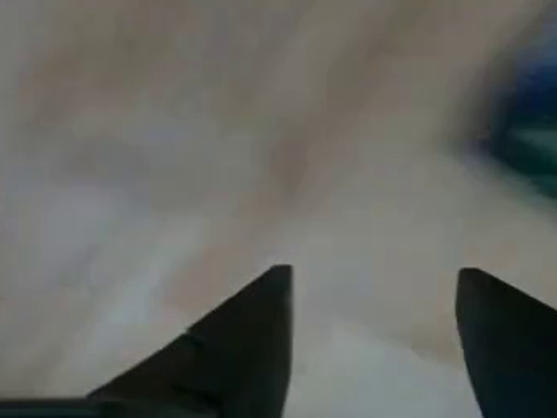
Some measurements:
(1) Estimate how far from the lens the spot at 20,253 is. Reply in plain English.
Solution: The distance between the lens and the spot at 20,253 is 12.5 cm.
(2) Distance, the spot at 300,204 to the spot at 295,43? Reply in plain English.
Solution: Taking depth into account, the spot at 300,204 and the spot at 295,43 are 3.4 cm apart.
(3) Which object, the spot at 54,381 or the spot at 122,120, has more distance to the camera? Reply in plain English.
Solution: Out of the spot at 54,381 and the spot at 122,120, the one further from the camera is the spot at 54,381.
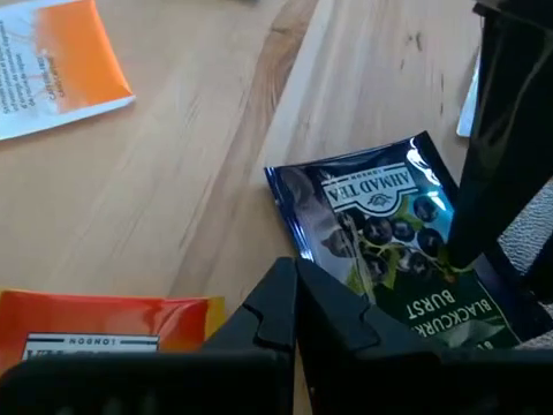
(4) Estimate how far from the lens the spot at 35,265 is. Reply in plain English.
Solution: The distance between the lens and the spot at 35,265 is 9.9 cm.
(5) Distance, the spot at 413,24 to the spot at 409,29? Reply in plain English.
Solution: Taking depth into account, the spot at 413,24 and the spot at 409,29 are 0.4 cm apart.
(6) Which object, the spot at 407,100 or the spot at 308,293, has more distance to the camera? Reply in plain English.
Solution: Out of the spot at 407,100 and the spot at 308,293, the one further from the camera is the spot at 407,100.
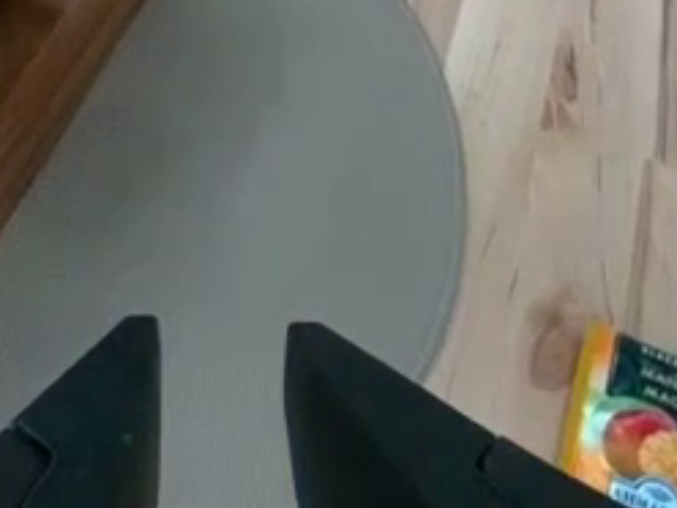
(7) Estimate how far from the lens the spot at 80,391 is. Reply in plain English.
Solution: The distance between the lens and the spot at 80,391 is 8.0 cm.
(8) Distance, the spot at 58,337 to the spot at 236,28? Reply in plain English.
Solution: Taking depth into account, the spot at 58,337 and the spot at 236,28 are 15.5 cm apart.
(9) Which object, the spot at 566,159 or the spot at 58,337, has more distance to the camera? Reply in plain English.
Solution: Out of the spot at 566,159 and the spot at 58,337, the one further from the camera is the spot at 566,159.
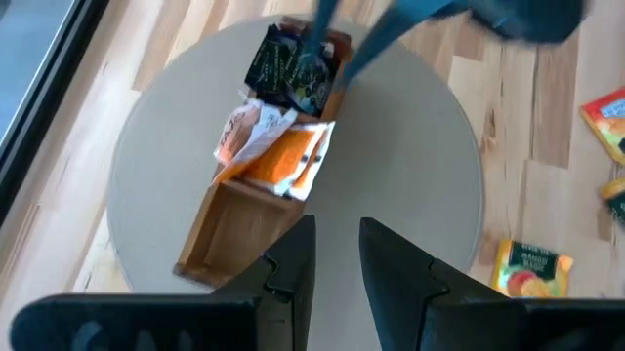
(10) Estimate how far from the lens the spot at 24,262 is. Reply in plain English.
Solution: The distance between the lens and the spot at 24,262 is 30.9 cm.
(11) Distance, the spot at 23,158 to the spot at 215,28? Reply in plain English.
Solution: Taking depth into account, the spot at 23,158 and the spot at 215,28 are 24.7 cm apart.
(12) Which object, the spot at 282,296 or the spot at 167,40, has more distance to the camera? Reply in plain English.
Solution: Out of the spot at 282,296 and the spot at 167,40, the one further from the camera is the spot at 167,40.
